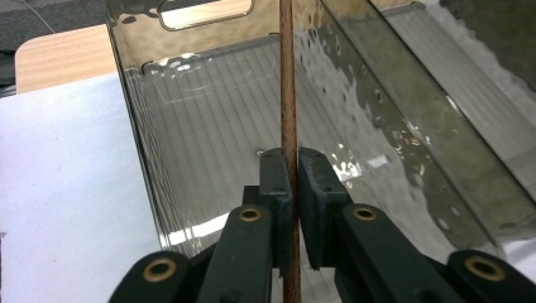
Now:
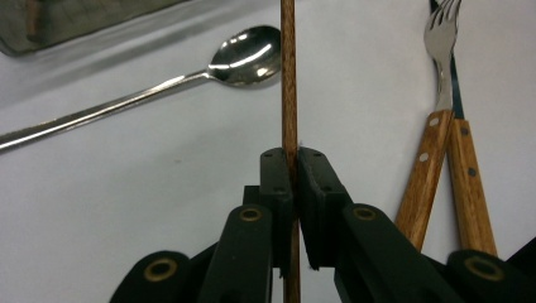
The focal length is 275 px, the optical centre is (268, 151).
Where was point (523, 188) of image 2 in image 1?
out of view
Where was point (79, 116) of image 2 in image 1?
out of view
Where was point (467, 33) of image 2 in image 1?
out of view
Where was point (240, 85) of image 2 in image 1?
out of view
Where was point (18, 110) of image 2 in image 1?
out of view
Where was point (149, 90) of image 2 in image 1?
out of view
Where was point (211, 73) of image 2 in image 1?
out of view
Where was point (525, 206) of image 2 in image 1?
out of view
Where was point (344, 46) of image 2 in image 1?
out of view
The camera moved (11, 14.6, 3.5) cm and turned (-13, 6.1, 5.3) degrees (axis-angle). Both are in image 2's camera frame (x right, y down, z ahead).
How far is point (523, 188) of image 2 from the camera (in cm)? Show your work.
In image 1: out of view, so can't triangulate
Depth by eye ~ 18.5 cm
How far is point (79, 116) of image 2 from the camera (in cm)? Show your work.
In image 1: out of view, so can't triangulate
Depth by eye ~ 15.4 cm
